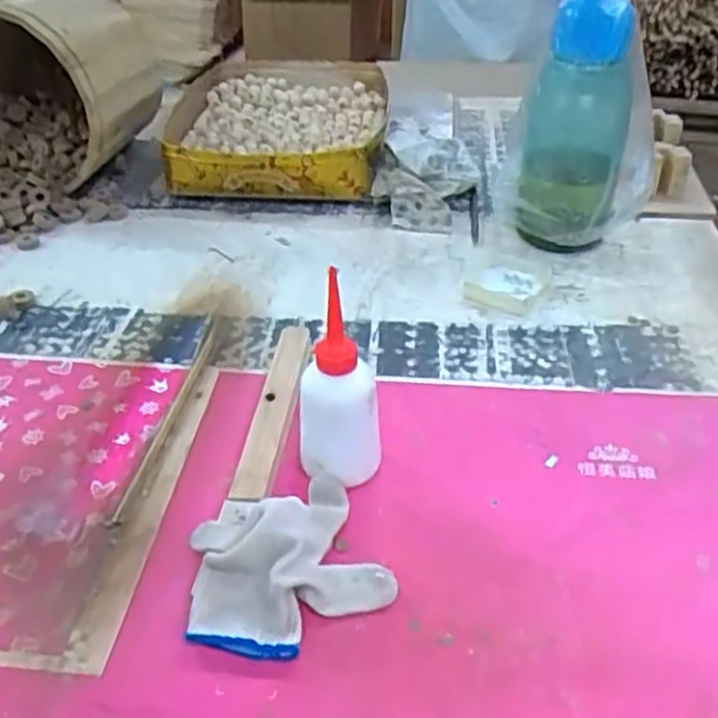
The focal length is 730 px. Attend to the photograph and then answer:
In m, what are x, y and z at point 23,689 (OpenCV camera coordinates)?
(-0.202, 0.199, 0.442)

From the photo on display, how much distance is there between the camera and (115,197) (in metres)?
0.972

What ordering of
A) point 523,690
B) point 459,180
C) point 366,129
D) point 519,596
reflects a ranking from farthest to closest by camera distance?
1. point 366,129
2. point 459,180
3. point 519,596
4. point 523,690

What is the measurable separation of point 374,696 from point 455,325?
0.384m

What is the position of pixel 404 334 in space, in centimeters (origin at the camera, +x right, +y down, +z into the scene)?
(4.5, -2.4, 71.5)

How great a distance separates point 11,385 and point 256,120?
23.47 inches

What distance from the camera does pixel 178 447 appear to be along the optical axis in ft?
2.023

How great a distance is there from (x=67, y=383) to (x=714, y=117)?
2420 mm

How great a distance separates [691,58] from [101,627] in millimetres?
2590

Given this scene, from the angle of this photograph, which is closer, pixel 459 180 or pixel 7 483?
pixel 7 483

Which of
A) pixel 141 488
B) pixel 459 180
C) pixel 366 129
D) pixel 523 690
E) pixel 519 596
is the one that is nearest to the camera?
pixel 523 690

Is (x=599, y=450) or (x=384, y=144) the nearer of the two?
(x=599, y=450)

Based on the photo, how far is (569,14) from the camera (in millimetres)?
699

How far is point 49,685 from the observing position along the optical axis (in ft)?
1.455

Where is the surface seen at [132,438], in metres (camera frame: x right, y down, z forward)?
(-0.188, 0.066, 0.607)

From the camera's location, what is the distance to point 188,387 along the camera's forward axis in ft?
2.177

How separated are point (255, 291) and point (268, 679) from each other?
0.421 m

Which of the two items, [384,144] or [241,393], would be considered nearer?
[241,393]

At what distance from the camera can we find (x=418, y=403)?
2.102ft

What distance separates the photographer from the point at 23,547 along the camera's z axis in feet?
1.700

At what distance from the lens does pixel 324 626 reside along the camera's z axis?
474 millimetres

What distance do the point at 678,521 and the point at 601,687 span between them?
0.496ft

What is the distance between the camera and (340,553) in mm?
516
